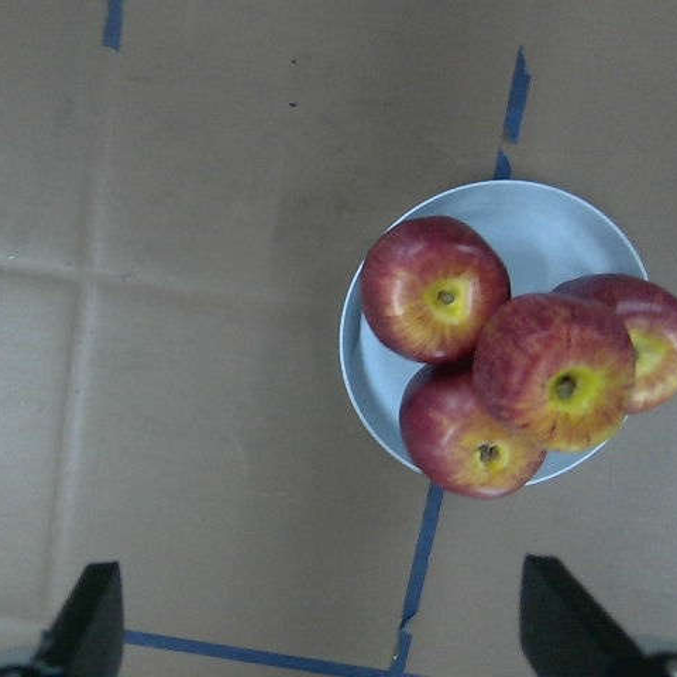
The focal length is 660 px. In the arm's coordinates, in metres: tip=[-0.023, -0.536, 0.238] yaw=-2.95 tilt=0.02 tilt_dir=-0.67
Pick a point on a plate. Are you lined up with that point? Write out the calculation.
Plate: at (550, 236)
Spot straight below the gripper: (295, 392)
Gap right in the image: about 0.152 m
Gap up in the image: about 0.092 m
Image right, in the arm's axes = (cos(yaw), sin(yaw)) = (cos(-2.95), sin(-2.95)) = (-0.982, -0.190)
Image up, in the arm's axes = (-sin(yaw), cos(yaw)) = (0.190, -0.982)
Move = gap right * image right + gap up * image up = 0.152 * (-0.982, -0.190) + 0.092 * (0.190, -0.982) = (-0.132, -0.119) m
Target = tip + move = (-0.023, -0.536) + (-0.132, -0.119) = (-0.155, -0.655) m
Distance to move = sqrt((-0.132)^2 + (-0.119)^2) = 0.178 m
Lined up (within 0.02 m)? 0.178 >= 0.02, so no
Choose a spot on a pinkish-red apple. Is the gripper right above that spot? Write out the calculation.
Pinkish-red apple: at (553, 358)
Spot straight below the gripper: (295, 392)
Gap right in the image: about 0.108 m
Gap up in the image: about 0.035 m
Image right, in the arm's axes = (cos(yaw), sin(yaw)) = (cos(-2.95), sin(-2.95)) = (-0.982, -0.190)
Image up, in the arm's axes = (-sin(yaw), cos(yaw)) = (0.190, -0.982)
Move = gap right * image right + gap up * image up = 0.108 * (-0.982, -0.190) + 0.035 * (0.190, -0.982) = (-0.099, -0.055) m
Target = tip + move = (-0.023, -0.536) + (-0.099, -0.055) = (-0.122, -0.591) m
Distance to move = sqrt((-0.099)^2 + (-0.055)^2) = 0.113 m
Lined up (within 0.02 m)? 0.113 >= 0.02, so no
